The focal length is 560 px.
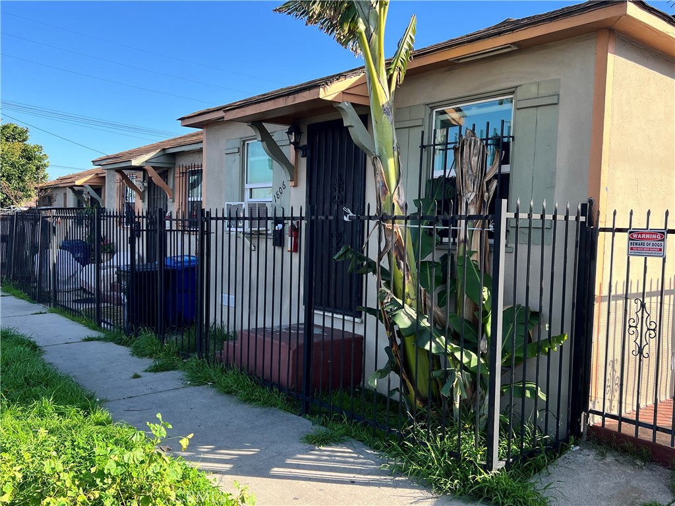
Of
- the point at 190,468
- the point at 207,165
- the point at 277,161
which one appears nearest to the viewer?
the point at 190,468

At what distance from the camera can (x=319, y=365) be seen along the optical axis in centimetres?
597

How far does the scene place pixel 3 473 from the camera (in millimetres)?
3309

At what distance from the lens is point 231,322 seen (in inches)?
341

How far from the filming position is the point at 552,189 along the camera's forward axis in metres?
4.83

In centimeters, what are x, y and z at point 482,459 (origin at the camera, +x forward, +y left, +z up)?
(402, -105, -149)

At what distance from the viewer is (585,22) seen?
436 centimetres

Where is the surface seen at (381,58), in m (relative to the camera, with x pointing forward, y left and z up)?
(4.83, -0.38, 1.68)

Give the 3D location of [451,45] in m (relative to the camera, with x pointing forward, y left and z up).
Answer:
(5.17, -1.05, 1.93)

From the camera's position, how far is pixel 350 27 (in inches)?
192

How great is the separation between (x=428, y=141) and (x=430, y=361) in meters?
2.35

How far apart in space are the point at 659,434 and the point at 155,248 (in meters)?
6.82

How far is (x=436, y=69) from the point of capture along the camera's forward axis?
5695 mm

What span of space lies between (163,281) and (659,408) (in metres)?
6.14

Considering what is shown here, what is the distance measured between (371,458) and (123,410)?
264 cm

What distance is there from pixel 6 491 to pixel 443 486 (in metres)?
2.74

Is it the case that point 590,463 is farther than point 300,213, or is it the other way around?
point 300,213

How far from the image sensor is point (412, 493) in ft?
12.8

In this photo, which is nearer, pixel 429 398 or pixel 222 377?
pixel 429 398

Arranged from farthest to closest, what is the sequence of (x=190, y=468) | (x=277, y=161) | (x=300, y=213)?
(x=277, y=161)
(x=300, y=213)
(x=190, y=468)

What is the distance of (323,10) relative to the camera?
4910 millimetres

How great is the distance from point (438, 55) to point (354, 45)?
32.5 inches

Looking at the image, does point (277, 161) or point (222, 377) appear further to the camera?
point (277, 161)
